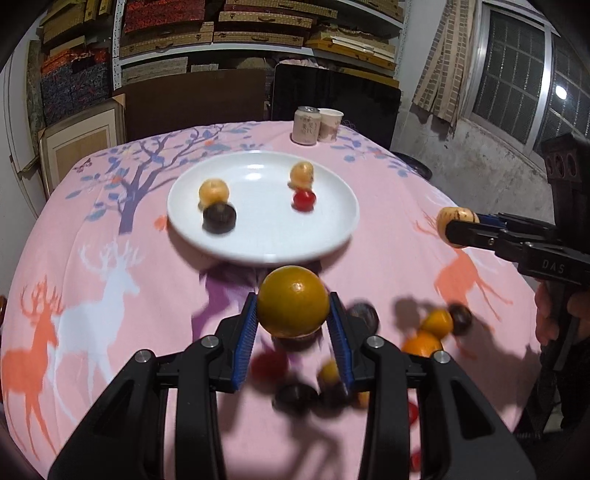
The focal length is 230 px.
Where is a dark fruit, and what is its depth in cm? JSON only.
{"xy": [219, 218], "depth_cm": 25.0}
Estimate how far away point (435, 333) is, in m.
0.181
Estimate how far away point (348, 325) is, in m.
0.090
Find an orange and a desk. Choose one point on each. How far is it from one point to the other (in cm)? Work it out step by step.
Orange: at (293, 301), depth ≈ 9.8 cm
Desk: at (111, 266), depth ≈ 21.0 cm
Difference in the image plane ≈ 22.0 cm
Depth difference = 21.0 − 9.8 = 11.2 cm
Distance = √(difference in the image plane² + depth difference²) = √(22.0² + 11.2²) = 24.7 cm
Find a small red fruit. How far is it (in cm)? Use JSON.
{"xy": [304, 199], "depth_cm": 30.4}
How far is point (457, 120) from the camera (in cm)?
104.6
